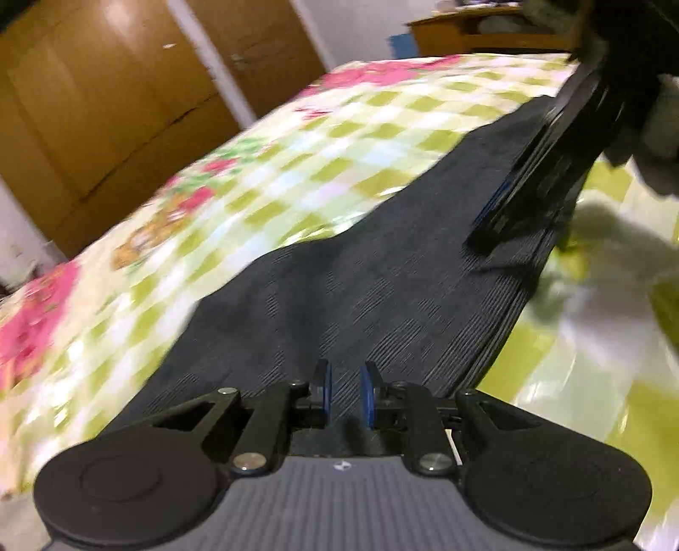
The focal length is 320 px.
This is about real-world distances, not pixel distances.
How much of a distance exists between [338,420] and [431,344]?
0.212 ft

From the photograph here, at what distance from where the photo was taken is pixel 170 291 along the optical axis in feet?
1.258

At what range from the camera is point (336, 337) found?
0.197m

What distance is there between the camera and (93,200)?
1644 millimetres

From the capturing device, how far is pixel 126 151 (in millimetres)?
1634

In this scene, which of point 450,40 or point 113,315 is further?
point 450,40

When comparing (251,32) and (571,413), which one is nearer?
(571,413)

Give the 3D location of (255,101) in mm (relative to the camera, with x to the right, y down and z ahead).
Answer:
(-756, -1785, 2434)

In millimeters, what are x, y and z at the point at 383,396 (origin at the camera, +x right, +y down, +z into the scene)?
(17, 37, 113)

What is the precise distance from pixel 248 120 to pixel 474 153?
9.250ft

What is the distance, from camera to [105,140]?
1511mm

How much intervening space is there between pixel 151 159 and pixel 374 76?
169.3 centimetres

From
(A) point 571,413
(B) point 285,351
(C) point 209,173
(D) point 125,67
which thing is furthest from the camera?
(D) point 125,67

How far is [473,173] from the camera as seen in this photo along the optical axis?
0.853ft

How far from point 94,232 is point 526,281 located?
2469mm

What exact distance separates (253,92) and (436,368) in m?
3.038

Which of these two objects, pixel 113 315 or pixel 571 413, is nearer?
pixel 571 413

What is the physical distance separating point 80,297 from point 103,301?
20.2 centimetres

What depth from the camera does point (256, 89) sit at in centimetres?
238.1

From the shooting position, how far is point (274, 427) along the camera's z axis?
0.076m

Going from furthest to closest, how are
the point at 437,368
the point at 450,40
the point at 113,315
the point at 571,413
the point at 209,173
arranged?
the point at 450,40 → the point at 209,173 → the point at 113,315 → the point at 437,368 → the point at 571,413

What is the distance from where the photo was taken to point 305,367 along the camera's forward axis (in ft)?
0.622

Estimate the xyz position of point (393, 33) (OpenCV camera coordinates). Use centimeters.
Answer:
(41.9, -203.6, 180.3)
